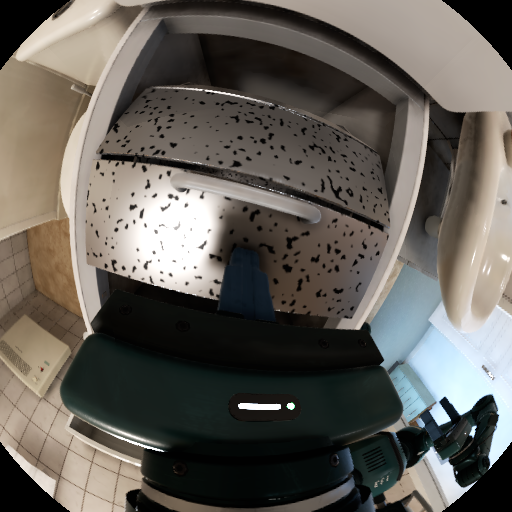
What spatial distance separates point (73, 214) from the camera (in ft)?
0.446

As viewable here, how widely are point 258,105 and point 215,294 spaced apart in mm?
191

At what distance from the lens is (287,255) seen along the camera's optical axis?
0.156 metres

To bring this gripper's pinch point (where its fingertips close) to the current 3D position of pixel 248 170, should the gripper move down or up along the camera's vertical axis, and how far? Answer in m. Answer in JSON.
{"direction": "up", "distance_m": 0.068}

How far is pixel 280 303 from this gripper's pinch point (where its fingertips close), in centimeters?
5.6

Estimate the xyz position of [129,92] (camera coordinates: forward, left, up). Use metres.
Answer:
(0.113, 0.131, 0.169)

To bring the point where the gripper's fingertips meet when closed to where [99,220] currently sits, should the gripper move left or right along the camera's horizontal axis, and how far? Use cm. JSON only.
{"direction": "left", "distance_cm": 13.0}

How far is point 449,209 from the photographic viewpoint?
207 millimetres

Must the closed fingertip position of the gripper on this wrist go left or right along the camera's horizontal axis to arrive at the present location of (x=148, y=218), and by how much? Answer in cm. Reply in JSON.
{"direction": "left", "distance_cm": 7.6}

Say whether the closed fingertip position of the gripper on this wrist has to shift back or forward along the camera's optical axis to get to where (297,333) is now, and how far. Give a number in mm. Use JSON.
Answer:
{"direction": "back", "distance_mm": 87}

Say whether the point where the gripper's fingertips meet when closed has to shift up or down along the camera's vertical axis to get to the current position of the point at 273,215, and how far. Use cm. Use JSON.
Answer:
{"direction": "up", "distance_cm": 3.4}

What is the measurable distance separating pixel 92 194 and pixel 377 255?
0.279m

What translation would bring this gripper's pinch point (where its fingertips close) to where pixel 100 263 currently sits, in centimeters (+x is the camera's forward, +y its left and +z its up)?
(-1.1, 14.0, -0.4)

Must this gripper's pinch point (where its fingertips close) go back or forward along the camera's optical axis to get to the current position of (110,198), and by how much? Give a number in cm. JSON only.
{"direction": "back", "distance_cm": 2.8}

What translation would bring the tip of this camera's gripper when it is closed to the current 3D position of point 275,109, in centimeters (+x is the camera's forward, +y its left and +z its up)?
(0.3, -3.0, 15.4)

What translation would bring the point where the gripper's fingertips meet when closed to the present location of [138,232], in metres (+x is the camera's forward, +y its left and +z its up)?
(-0.015, 0.088, 0.023)

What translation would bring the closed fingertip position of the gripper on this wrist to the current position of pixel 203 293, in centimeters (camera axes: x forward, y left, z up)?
(0.8, 3.6, -3.0)

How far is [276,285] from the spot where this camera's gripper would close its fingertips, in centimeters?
3.8

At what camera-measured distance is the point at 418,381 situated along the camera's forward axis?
1318mm

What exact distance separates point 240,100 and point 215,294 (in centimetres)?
19.4
